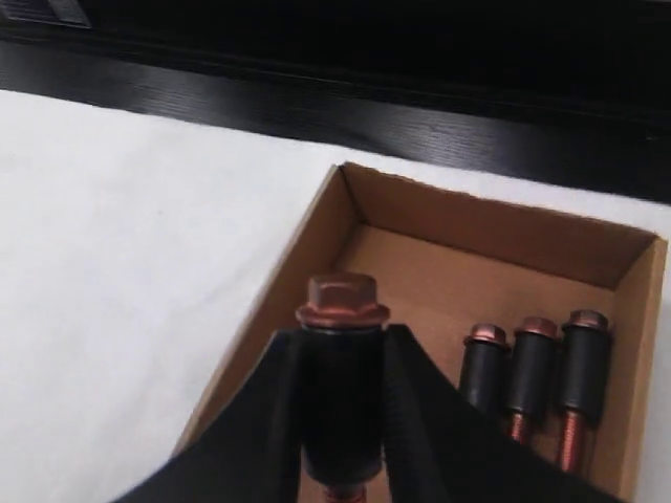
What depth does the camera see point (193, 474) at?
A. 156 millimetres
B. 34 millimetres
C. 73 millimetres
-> C.
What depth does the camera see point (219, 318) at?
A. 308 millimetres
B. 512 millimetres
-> A.
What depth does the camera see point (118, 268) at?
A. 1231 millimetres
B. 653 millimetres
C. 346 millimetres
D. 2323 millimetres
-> C.
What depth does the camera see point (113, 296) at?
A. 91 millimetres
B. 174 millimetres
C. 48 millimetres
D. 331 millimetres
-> D.
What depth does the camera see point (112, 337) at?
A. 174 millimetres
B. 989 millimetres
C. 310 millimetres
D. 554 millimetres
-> C.
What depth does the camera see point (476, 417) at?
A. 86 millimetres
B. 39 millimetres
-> A.
